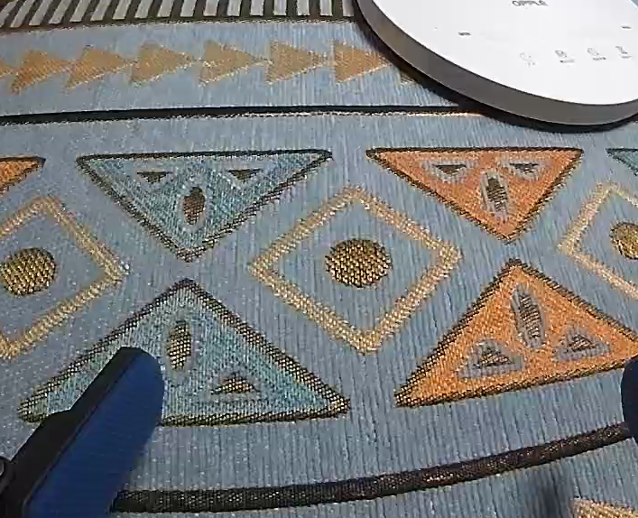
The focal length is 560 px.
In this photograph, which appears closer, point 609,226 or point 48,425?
point 48,425

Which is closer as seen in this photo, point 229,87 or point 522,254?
point 522,254

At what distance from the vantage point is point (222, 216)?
0.17 m

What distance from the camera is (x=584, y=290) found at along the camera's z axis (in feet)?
0.54

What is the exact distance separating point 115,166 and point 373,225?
8.8 centimetres

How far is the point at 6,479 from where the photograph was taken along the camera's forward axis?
0.234ft

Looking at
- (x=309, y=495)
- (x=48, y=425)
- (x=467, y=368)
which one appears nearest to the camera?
(x=48, y=425)

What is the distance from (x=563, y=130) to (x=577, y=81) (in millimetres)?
21

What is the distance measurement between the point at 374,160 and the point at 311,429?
0.310ft

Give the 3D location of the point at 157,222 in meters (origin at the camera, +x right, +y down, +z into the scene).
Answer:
(-0.050, -0.010, 0.166)

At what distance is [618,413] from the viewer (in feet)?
0.46

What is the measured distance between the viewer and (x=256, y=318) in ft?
0.50

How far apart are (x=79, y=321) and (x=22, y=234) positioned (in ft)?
0.13

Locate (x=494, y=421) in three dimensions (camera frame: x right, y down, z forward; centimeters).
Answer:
(4.6, 4.5, 14.0)

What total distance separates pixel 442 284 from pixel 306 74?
0.10 meters

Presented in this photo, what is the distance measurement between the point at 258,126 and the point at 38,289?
0.306ft

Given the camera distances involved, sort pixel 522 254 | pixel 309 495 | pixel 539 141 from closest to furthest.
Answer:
1. pixel 309 495
2. pixel 522 254
3. pixel 539 141

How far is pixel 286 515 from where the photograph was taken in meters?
0.12

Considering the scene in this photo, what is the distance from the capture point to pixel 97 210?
16.6 centimetres

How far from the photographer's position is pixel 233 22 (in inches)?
8.80

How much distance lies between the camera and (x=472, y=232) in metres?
0.17

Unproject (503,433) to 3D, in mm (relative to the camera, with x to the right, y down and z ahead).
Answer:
(48, 48, 138)

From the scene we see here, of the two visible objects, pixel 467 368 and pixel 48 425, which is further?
pixel 467 368
